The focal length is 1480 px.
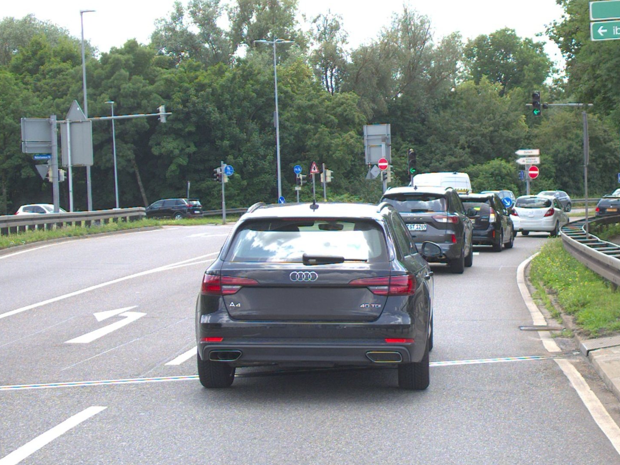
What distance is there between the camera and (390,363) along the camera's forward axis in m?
10.3

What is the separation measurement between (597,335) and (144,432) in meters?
6.72

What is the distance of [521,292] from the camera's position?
22.9 meters

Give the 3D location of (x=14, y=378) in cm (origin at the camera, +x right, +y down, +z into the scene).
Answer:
(-245, 120, 1229)

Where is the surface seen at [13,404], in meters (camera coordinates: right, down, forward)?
(-2.15, 1.24, 10.77)

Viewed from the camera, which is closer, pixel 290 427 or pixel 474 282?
pixel 290 427

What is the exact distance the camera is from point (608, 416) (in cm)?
1020

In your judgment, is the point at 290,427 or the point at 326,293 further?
the point at 326,293

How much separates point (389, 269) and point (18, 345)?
5820mm

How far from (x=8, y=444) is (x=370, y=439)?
222 centimetres

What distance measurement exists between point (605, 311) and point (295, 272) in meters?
7.65

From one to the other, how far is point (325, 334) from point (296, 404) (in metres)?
0.78

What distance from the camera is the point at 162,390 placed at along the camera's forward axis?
1165 centimetres

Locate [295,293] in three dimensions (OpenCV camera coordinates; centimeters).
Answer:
(-10, 42, 1033)

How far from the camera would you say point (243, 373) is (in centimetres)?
1124

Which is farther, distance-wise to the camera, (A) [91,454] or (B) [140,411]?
(B) [140,411]

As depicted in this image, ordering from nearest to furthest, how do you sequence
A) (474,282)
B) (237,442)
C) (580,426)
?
(237,442) < (580,426) < (474,282)

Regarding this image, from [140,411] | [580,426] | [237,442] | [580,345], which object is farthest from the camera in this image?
[580,345]

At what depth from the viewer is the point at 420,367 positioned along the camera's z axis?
10313 mm

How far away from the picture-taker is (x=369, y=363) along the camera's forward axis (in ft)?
33.5

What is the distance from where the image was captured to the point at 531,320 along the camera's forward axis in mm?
17792

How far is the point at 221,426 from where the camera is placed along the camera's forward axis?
33.0ft

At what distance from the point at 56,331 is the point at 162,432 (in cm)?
717
